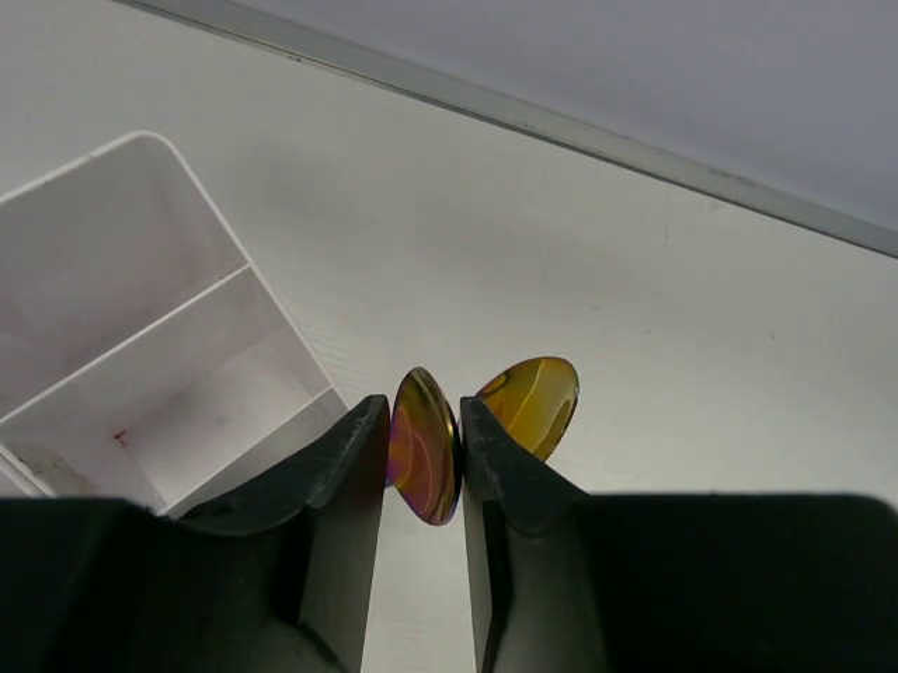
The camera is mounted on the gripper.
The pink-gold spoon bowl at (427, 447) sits 0.014 metres from the gripper's fingertips.
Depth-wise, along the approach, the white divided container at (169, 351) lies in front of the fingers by 0.047 metres.
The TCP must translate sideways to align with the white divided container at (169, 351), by 0.099 metres left.
